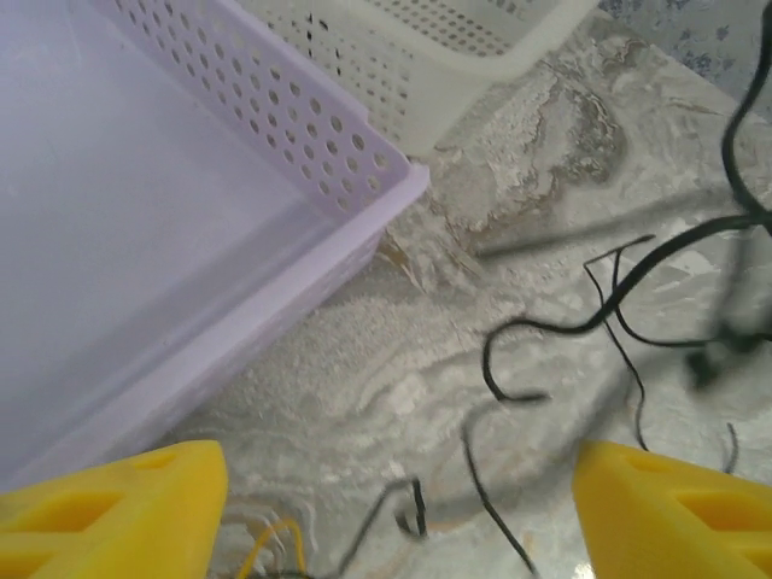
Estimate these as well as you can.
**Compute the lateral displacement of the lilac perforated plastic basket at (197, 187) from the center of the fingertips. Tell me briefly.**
Maybe 116 mm left.

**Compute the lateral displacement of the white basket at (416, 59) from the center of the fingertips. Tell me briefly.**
Maybe 8 mm right.

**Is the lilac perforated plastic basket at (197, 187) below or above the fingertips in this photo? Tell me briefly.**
The lilac perforated plastic basket at (197, 187) appears above the fingertips in the photo.

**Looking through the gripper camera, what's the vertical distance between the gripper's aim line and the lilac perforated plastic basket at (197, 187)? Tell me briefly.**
A correction of 8 mm up.

